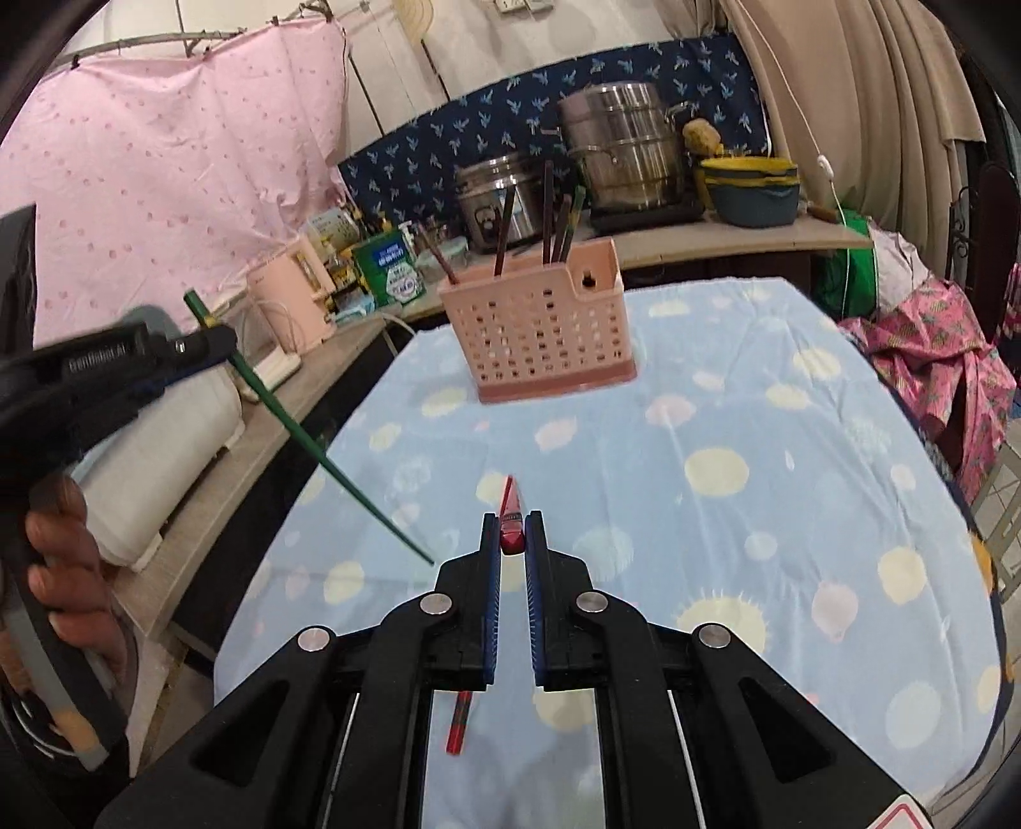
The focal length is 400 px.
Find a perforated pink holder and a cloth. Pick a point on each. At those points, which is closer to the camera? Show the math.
Perforated pink holder: pixel (540, 329), depth ≈ 39.0 cm
Cloth: pixel (757, 488), depth ≈ 25.6 cm
Compare the depths: 25.6 < 39.0
Closer to the camera: cloth
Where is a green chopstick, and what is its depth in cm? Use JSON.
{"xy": [196, 306], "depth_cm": 14.2}
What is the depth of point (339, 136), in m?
1.053
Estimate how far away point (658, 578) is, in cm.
23.6
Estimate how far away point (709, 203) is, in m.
0.809
